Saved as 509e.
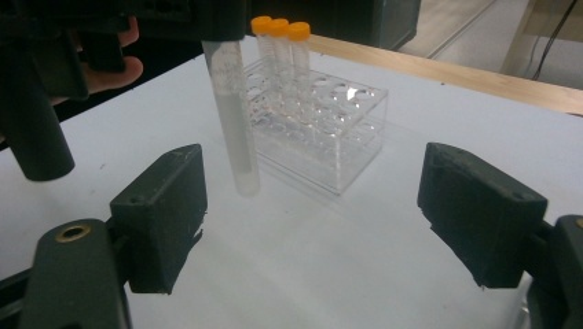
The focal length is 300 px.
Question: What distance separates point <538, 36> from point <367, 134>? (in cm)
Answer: 139.3 centimeters

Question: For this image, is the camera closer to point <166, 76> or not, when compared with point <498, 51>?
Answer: yep

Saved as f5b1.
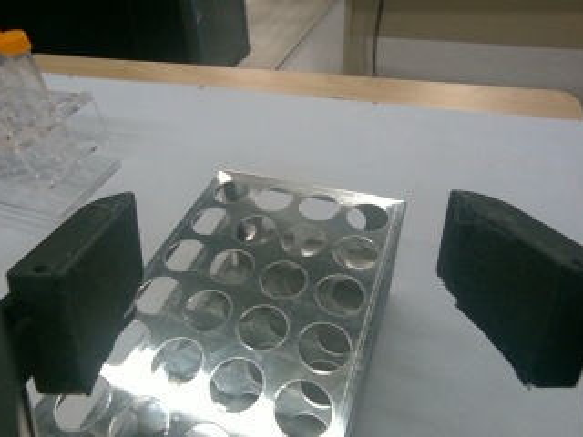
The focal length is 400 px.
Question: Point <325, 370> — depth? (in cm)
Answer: 13.6 centimeters

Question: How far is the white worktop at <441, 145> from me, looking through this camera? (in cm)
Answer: 35.7 centimeters

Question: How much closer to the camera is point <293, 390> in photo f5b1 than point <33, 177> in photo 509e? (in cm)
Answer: 2.8 centimeters

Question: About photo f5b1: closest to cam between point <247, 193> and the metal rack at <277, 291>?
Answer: the metal rack at <277, 291>

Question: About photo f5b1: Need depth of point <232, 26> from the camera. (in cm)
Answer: 188.1 centimeters

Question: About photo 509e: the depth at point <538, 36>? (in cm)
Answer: 120.7 centimeters

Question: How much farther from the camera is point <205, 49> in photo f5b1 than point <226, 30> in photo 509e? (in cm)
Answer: 155.1 centimeters

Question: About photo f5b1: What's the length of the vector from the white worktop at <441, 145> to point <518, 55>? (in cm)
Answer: 216.8 centimeters

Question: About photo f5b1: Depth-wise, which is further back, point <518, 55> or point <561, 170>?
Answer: point <518, 55>

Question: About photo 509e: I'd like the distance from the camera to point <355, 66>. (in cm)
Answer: 46.0 centimeters

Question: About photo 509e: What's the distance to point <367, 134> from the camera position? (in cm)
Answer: 29.4 centimeters

